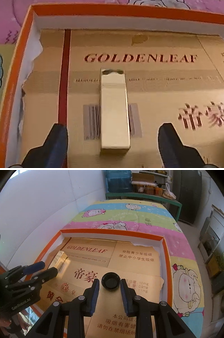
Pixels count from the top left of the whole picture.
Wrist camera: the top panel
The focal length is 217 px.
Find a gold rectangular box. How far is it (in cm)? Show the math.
Position in the image: (115, 110)
Endpoints: (100, 112), (127, 111)
Span in the image = sqrt((127 - 100)^2 + (112 - 111)^2) = 27 px
True span: about 1.8 cm
Depth = focal length * true span / span in the image = 217 * 1.8 / 27 = 14.5 cm
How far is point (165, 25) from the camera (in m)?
0.23
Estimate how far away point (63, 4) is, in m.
0.20
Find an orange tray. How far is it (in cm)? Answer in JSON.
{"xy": [145, 12], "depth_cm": 21.8}
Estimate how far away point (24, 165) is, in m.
0.08
